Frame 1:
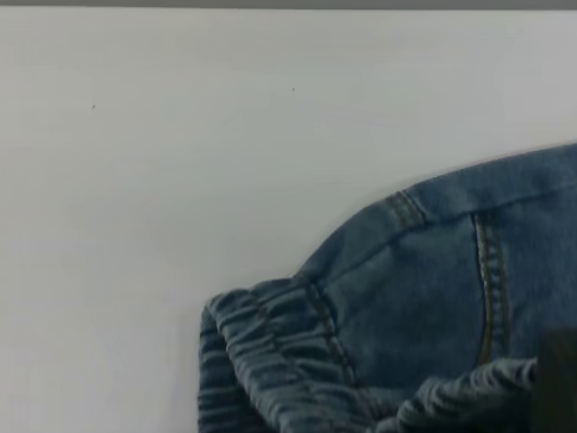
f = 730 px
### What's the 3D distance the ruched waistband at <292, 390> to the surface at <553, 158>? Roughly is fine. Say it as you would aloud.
seven inches

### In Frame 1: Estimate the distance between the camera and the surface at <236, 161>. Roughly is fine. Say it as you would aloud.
thirteen inches

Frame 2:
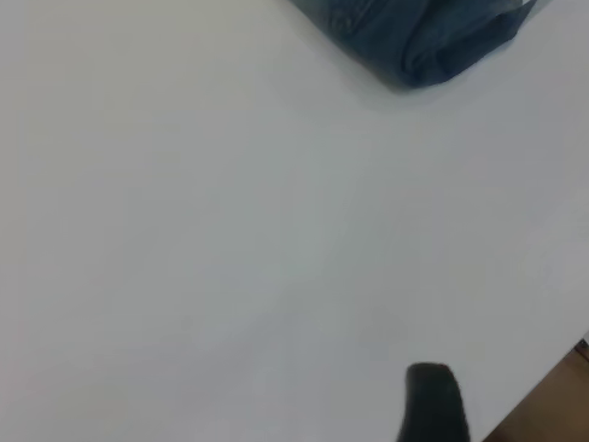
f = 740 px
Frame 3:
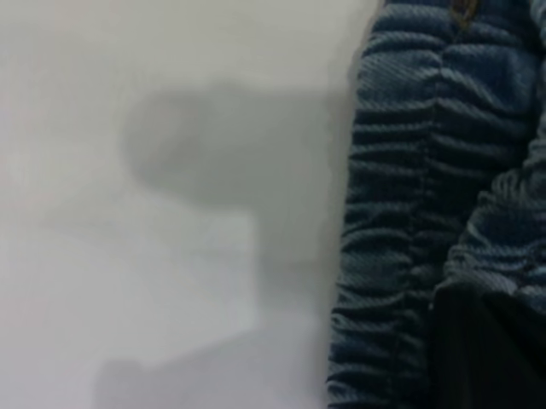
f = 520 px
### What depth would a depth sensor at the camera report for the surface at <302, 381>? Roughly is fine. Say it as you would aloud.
six inches

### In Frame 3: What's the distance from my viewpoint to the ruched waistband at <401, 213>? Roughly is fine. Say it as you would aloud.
five inches

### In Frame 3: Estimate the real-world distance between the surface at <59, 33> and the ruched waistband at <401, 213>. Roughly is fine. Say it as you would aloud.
four inches

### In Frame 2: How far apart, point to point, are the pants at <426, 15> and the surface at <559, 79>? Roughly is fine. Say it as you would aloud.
five inches

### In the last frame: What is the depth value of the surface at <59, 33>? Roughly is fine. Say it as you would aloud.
five inches

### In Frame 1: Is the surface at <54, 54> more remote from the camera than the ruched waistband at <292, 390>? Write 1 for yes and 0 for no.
1

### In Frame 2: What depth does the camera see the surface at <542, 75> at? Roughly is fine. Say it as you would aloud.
twenty-four inches

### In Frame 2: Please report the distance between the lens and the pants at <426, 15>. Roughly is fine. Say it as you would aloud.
twenty-two inches

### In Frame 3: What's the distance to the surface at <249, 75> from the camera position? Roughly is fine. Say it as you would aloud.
five inches

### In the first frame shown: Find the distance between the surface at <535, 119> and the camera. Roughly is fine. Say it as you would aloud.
fourteen inches

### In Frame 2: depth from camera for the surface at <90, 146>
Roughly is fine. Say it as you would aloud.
twenty-three inches

